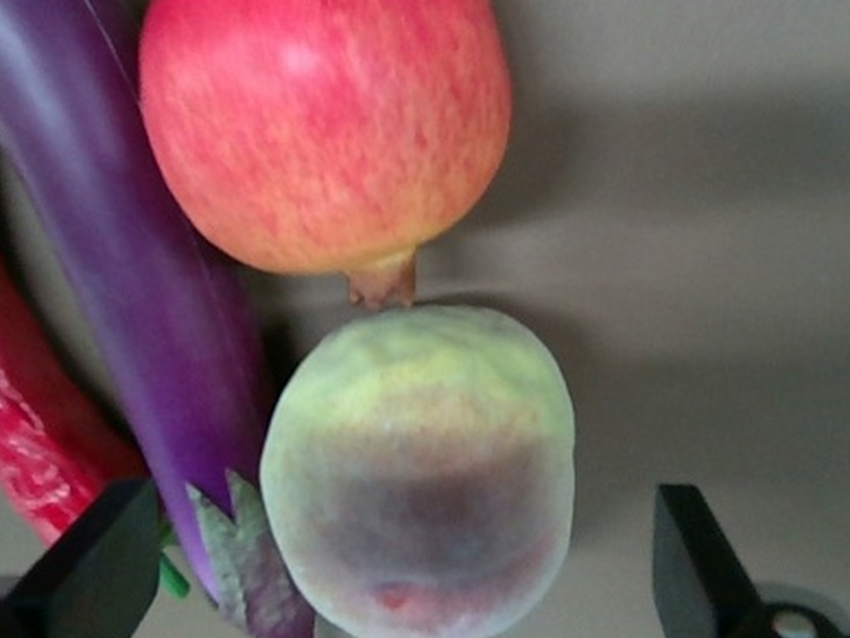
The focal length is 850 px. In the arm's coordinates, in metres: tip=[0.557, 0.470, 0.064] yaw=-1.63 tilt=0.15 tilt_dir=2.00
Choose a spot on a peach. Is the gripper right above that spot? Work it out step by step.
Peach: pixel (418, 477)
Going straight down, the gripper lands at: (417, 489)
Gap right in the picture ≈ 0.001 m
Gap up in the picture ≈ 0.002 m
Picture right, in the arm's axes = (cos(yaw), sin(yaw)) = (cos(-1.63), sin(-1.63)) = (-0.059, -0.998)
Picture up, in the arm's axes = (-sin(yaw), cos(yaw)) = (0.998, -0.059)
Move = gap right · picture right + gap up · picture up = 0.001 · (-0.059, -0.998) + 0.002 · (0.998, -0.059) = (0.002, -0.001) m
Goal = tip + move = (0.557, 0.470) + (0.002, -0.001) = (0.559, 0.469) m
Length of the move = √(0.002² + (-0.001)²) = 0.002 m
Lined up (within 0.02 m)? 0.002 < 0.02, so yes
